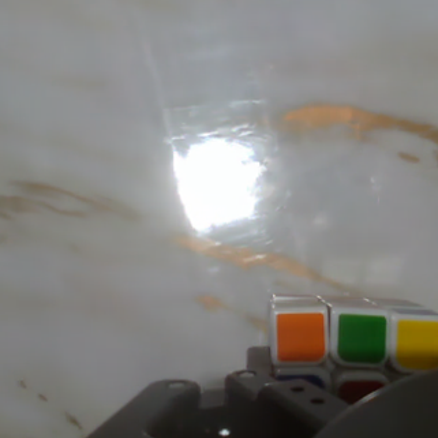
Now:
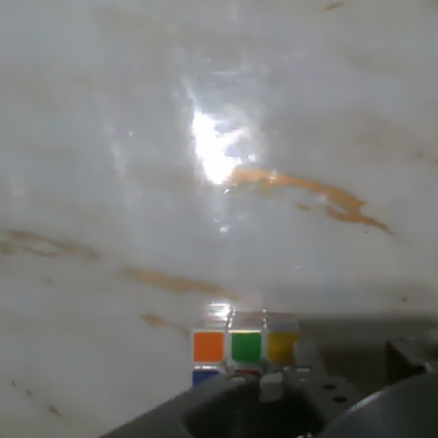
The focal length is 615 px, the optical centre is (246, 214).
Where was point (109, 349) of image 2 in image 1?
[151, 341]
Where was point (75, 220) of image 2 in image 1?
[110, 171]
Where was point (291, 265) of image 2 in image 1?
[393, 233]
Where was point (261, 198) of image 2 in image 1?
[353, 145]
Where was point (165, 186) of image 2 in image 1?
[228, 128]
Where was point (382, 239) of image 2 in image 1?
out of view
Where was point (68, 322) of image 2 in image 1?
[97, 304]
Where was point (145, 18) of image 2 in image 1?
out of view
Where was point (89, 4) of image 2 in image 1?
out of view
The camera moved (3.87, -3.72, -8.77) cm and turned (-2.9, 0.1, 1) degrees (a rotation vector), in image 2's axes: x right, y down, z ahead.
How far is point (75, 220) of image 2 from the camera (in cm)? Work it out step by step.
Match in image 1: (110, 171)
Lens distortion: small
With the camera's turn undone = (110, 171) rotated by (2.9, -0.1, -1) degrees = (107, 142)
Shift in y = 142 − 220 = -78 px
Pixels from centre = 142 − 214 = -72 px
Depth = (focal length × move down − pixels from centre × move ahead) / shift = (615 × (-3.72) − (-72) × (-8.77)) / (-78) = (-2287.8 − 631.44) / (-78) = -2919.24 / (-78) = 37.4 cm
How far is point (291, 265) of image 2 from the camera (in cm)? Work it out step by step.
Match in image 1: (393, 233)
Lens distortion: small
With the camera's turn undone = (393, 233) rotated by (2.9, -0.1, -1) degrees = (392, 199)
Shift in x = 392 − 291 = 101 px
Pixels from centre = 392 − 246 = 146 px
Depth = (focal length × move right − pixels from centre × move ahead) / shift = (615 × 3.87 − 146 × (-8.77)) / 101 = (2380.05 − (-1280.42)) / 101 = 3660.47 / 101 = 36.2 cm
